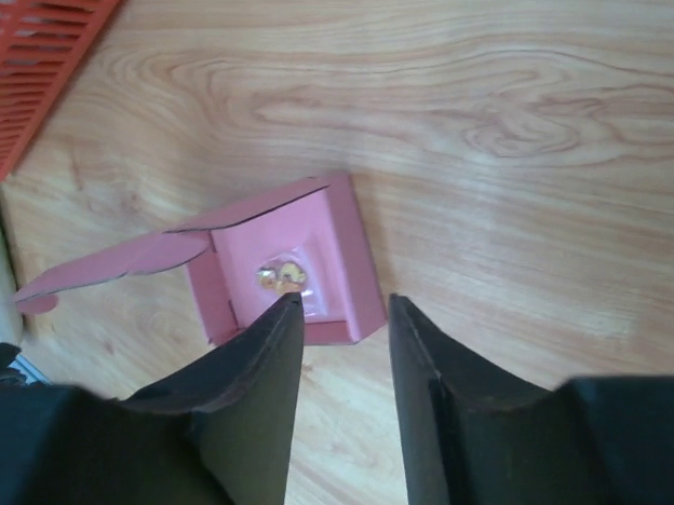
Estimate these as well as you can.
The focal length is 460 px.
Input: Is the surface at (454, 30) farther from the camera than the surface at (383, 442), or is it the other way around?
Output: surface at (383, 442)
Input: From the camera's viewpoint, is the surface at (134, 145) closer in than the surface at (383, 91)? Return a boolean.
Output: False
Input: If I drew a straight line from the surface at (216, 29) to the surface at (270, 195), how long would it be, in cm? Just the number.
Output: 10.9
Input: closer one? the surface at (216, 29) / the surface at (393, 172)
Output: surface at (393, 172)
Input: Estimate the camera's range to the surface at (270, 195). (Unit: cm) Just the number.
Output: 24.3
